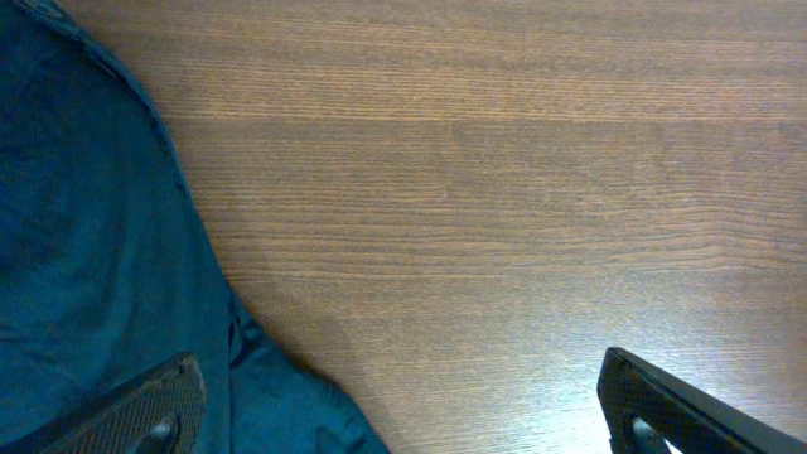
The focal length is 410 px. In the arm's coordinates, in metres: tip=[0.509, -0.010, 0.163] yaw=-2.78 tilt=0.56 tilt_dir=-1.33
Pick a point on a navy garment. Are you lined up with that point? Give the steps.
Navy garment: at (119, 298)
Going straight down, the gripper lands at: (382, 306)
Error right in the image ≈ -0.147 m
Error up in the image ≈ 0.007 m
Image right, in the arm's axes = (cos(yaw), sin(yaw)) = (cos(-2.78), sin(-2.78)) = (-0.935, -0.354)
Image up, in the arm's axes = (-sin(yaw), cos(yaw)) = (0.354, -0.935)
Move = error right × image right + error up × image up = -0.147 × (-0.935, -0.354) + 0.007 × (0.354, -0.935) = (0.140, 0.045) m
Target = tip + move = (0.509, -0.010) + (0.140, 0.045) = (0.649, 0.035) m
Distance to move = √(0.140² + 0.045²) = 0.147 m
Lined up (within 0.02 m)? 0.147 ≥ 0.02, so no
